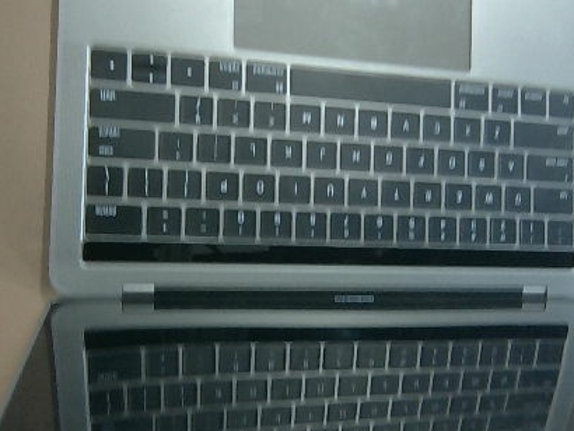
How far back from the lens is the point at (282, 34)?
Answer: 0.340 meters
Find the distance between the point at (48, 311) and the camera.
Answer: 0.305 meters
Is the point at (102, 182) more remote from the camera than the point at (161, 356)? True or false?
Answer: true
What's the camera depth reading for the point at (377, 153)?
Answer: 0.351 meters
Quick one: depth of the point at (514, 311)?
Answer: 0.359 meters
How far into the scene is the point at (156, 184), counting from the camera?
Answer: 0.322 meters
